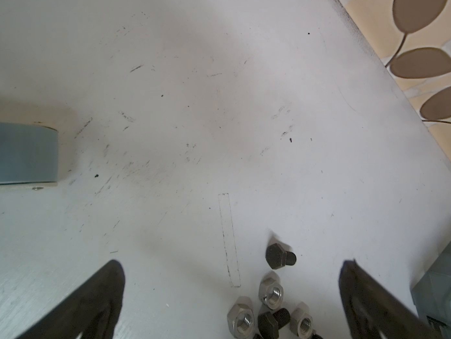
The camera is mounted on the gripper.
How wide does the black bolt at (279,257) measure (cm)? 2.9 centimetres
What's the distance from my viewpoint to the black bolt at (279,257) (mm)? 231 millimetres
